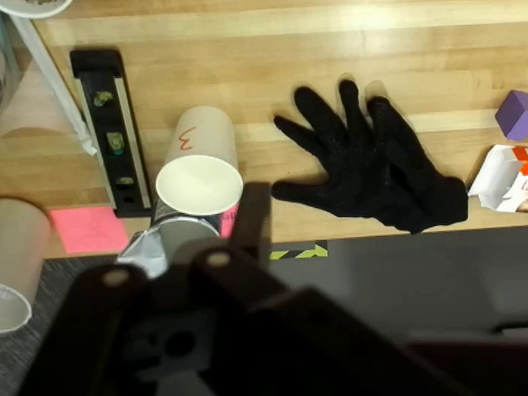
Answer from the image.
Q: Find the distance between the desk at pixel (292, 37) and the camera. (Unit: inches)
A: ~20.7 in
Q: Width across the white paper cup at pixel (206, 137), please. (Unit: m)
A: ~0.069 m
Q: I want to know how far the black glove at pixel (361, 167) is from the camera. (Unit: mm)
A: ~594 mm
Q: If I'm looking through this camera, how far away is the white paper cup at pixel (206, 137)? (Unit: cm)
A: ~51.6 cm
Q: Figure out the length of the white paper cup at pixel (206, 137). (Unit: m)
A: ~0.107 m
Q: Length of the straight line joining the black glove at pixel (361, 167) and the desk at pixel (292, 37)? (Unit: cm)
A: ~15.8 cm
